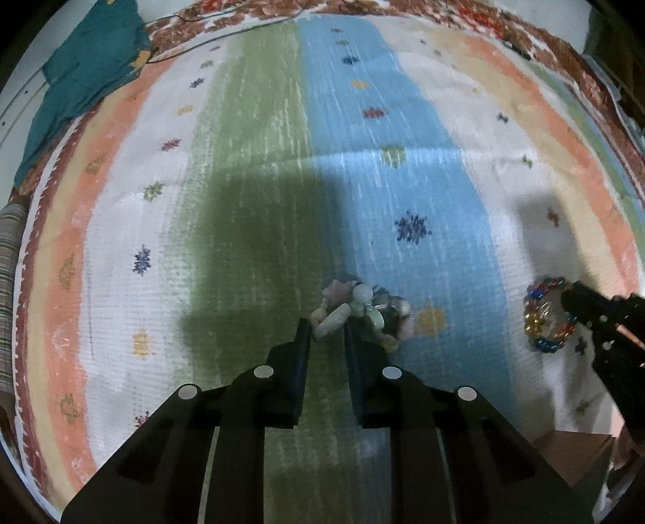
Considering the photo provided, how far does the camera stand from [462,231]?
14.4cm

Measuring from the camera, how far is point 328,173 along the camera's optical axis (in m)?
0.16

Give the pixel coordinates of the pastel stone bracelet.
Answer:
(363, 308)

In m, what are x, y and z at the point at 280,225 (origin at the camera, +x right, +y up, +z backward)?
(-0.029, 0.025, -0.149)

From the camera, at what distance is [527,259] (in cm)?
13.6

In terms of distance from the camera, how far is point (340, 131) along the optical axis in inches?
6.83

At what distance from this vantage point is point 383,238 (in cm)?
14.6

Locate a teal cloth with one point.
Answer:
[85, 77]

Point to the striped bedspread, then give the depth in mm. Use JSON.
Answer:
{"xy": [258, 169], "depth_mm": 163}

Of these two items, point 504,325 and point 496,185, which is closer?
point 504,325

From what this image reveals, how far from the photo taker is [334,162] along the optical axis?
163mm

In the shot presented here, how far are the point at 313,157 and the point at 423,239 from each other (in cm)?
9.5

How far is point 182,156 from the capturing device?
170 mm

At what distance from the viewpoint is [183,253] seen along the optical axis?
0.14 metres

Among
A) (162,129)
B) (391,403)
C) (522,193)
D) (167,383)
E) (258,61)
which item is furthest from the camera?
(258,61)

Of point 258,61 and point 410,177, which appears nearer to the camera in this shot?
point 410,177

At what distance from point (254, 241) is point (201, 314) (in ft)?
0.18

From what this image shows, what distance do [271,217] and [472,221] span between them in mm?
134

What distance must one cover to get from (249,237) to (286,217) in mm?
26

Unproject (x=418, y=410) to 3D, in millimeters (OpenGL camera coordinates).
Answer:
(25, -39, -56)
